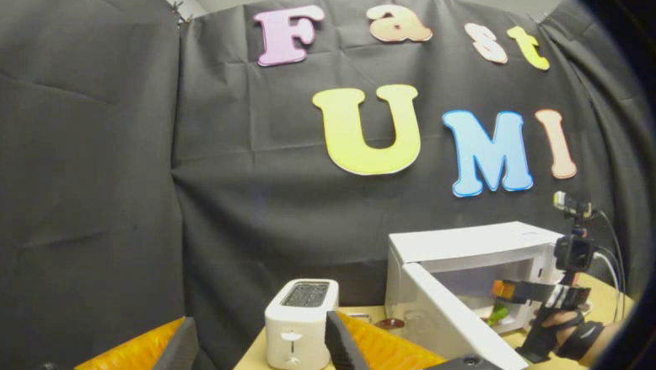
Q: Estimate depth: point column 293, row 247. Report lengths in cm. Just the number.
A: 81.6
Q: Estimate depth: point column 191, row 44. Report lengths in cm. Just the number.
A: 95.9
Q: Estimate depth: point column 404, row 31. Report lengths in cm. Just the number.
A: 93.1
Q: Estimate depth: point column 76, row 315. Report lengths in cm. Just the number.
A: 34.7
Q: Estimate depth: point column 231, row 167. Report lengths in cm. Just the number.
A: 84.6
